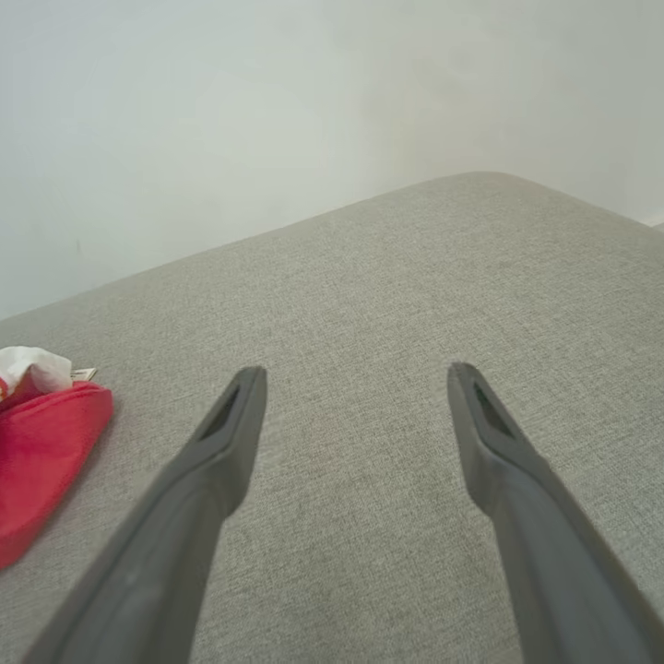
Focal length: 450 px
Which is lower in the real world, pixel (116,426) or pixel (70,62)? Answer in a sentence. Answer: Pixel (116,426) is lower.
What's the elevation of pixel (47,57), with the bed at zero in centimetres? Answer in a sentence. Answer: Its height is 15.9 cm.
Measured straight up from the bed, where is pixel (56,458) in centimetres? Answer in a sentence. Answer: It's 1.5 cm up.
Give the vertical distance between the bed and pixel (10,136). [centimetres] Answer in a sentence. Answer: It's 10.1 cm up.
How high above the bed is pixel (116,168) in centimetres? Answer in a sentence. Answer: It's 3.8 cm up.
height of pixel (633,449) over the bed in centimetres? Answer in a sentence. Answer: Its height is 0.0 cm.
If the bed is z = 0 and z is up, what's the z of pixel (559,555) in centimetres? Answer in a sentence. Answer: It's 9.0 cm up.
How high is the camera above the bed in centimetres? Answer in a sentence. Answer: It's 15.6 cm up.
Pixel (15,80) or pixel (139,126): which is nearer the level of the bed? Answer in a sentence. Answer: It's pixel (139,126).
